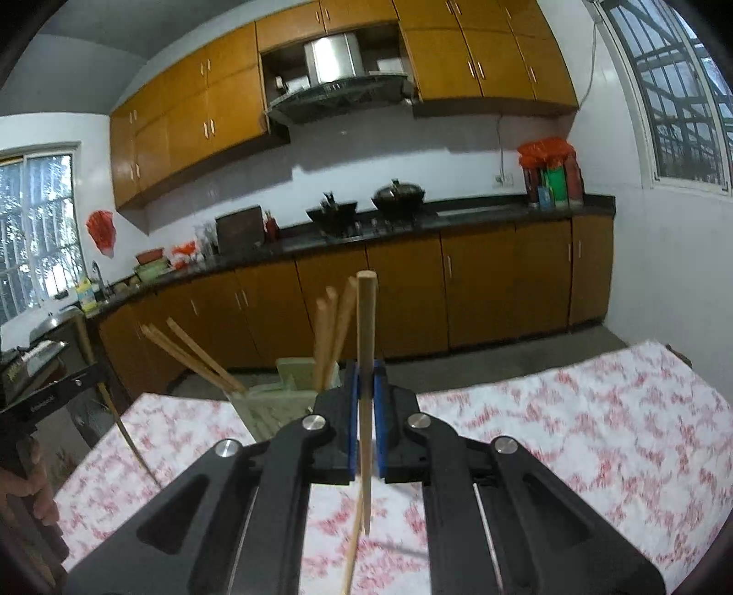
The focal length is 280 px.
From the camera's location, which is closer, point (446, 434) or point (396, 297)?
point (446, 434)

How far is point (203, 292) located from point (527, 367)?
1954 mm

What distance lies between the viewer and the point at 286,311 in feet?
5.110

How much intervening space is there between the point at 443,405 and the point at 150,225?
9.414 ft

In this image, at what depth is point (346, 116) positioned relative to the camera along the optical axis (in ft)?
5.449

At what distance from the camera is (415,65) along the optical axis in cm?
119.5

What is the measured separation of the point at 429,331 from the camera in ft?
5.036

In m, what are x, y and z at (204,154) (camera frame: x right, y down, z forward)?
(-1.062, -0.950, 1.464)

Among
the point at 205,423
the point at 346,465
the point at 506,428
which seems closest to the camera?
the point at 346,465

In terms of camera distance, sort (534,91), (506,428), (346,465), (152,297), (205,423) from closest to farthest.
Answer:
(346,465), (506,428), (205,423), (534,91), (152,297)

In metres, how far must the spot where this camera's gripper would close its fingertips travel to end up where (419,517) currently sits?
0.238

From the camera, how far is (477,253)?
135.0 cm

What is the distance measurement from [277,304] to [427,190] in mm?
1219

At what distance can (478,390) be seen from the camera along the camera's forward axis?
422 millimetres

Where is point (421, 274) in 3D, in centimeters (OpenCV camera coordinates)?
(29.0, -12.1, 141.8)

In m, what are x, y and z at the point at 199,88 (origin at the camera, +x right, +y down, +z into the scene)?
(-1.150, -1.461, 1.280)

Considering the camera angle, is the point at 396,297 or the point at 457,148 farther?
the point at 457,148

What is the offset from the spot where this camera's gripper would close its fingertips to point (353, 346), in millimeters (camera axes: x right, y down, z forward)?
(-66, 239, 1471)

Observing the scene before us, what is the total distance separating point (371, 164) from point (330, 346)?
1.807m

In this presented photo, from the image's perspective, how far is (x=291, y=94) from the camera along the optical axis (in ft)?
4.061

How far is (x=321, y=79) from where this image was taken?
132.2 centimetres

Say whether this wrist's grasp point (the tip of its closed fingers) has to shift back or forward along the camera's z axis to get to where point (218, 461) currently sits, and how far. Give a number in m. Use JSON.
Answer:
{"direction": "back", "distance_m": 0.074}

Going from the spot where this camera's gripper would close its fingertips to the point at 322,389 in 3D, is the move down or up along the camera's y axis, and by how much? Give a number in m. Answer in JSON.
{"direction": "down", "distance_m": 0.053}

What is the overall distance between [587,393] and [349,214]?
1479 mm

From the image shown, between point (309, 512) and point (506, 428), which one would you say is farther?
point (506, 428)

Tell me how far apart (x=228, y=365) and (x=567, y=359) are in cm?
215.0

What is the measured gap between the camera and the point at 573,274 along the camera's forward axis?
1312 mm
